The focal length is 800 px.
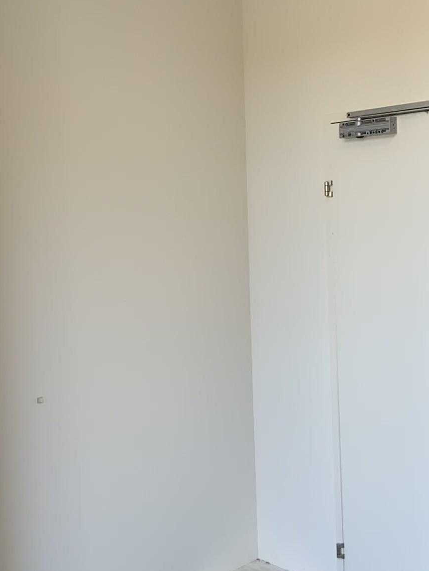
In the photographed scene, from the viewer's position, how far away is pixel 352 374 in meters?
3.22

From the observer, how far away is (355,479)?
3.27 m

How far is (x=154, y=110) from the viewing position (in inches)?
126

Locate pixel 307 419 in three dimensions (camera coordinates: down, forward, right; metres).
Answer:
(0.57, 3.42, 0.39)

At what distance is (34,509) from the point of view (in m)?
2.88

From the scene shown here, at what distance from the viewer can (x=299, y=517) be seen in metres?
3.50

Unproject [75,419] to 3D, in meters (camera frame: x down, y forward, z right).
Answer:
(0.50, 2.98, -0.51)

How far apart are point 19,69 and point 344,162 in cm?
129

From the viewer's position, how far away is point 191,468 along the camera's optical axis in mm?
3457

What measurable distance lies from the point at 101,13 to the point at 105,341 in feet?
4.10

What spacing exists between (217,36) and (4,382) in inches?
69.1

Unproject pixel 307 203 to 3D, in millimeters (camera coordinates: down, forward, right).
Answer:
(-341, 3305, 385)

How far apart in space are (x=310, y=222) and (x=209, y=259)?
479mm

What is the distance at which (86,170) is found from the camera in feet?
9.71

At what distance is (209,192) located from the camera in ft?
11.4

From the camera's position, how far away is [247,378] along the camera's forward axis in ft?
11.8
